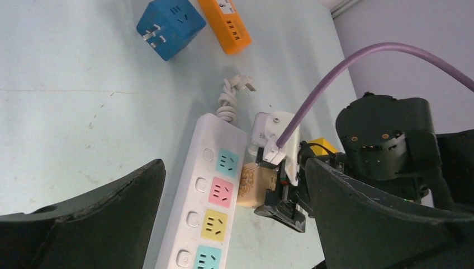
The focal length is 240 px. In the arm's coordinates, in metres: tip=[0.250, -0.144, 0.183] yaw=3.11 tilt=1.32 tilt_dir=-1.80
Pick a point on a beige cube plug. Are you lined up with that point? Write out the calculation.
Beige cube plug: at (257, 176)
Spot straight below the gripper: (141, 194)
Gap right in the image ≈ 0.136 m
Gap up in the image ≈ 0.029 m
Image right, in the arm's axes = (cos(yaw), sin(yaw)) = (cos(3.11), sin(3.11)) = (-1.000, 0.032)
Image up, in the arm's axes = (-sin(yaw), cos(yaw)) = (-0.032, -1.000)
Move = gap right × image right + gap up × image up = 0.136 × (-1.000, 0.032) + 0.029 × (-0.032, -1.000) = (-0.137, -0.025) m
New position = tip + move = (0.250, -0.144) + (-0.137, -0.025) = (0.113, -0.169) m
Length of the move = √((-0.137)² + (-0.025)²) = 0.139 m
Lined up (within 0.02 m)? 0.139 ≥ 0.02, so no
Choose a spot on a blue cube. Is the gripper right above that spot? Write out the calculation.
Blue cube: at (171, 22)
Spot straight below the gripper: (141, 194)
Gap right in the image ≈ -0.011 m (as if seen from straight overhead; perspective puts the point's pixel right of the landing spot)
Gap up in the image ≈ 0.205 m
Image right, in the arm's axes = (cos(yaw), sin(yaw)) = (cos(3.11), sin(3.11)) = (-1.000, 0.032)
Image up, in the arm's axes = (-sin(yaw), cos(yaw)) = (-0.032, -1.000)
Move = gap right × image right + gap up × image up = -0.011 × (-1.000, 0.032) + 0.205 × (-0.032, -1.000) = (0.004, -0.205) m
New position = tip + move = (0.250, -0.144) + (0.004, -0.205) = (0.254, -0.349) m
Length of the move = √(0.004² + (-0.205)²) = 0.205 m
Lined up (within 0.02 m)? 0.205 ≥ 0.02, so no
